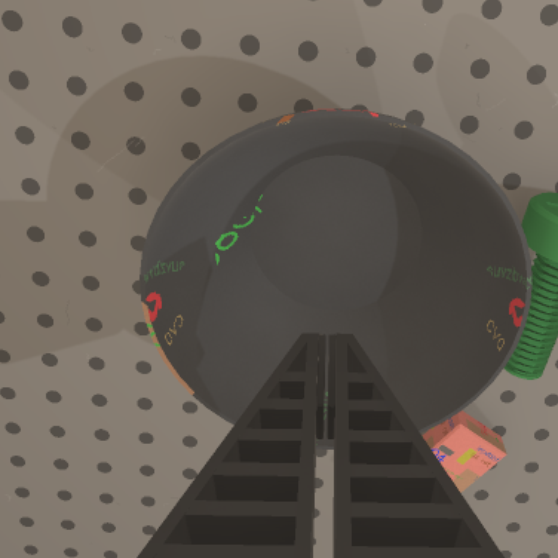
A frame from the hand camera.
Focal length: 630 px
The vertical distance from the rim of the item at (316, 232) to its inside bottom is 4.0 cm.
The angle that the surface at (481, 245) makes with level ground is 59 degrees.
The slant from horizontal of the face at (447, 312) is 55 degrees.
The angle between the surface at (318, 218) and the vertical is 90 degrees.
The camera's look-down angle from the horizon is 60 degrees.
